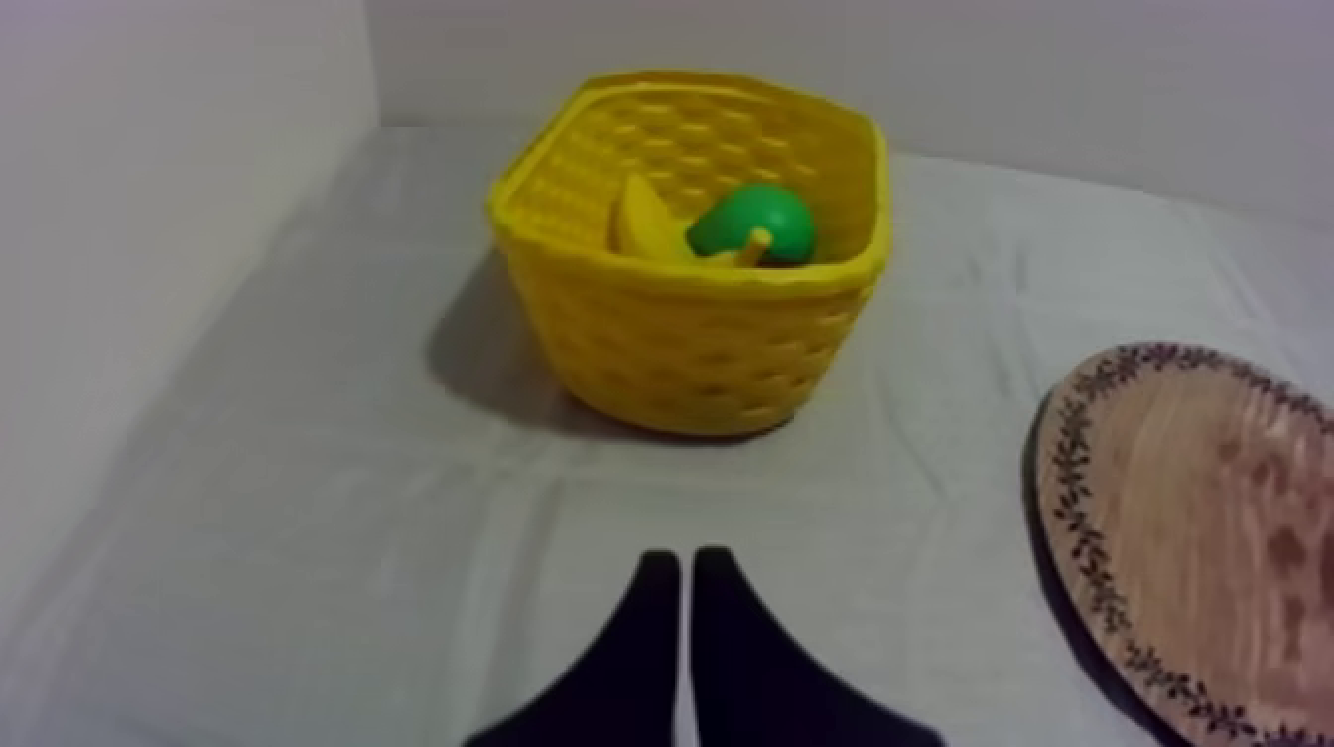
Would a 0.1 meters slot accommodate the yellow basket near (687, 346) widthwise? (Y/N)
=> N
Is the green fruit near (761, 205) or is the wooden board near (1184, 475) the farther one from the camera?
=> green fruit
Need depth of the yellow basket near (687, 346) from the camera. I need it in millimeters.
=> 327
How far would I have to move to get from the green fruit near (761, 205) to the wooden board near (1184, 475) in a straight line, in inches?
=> 11.5
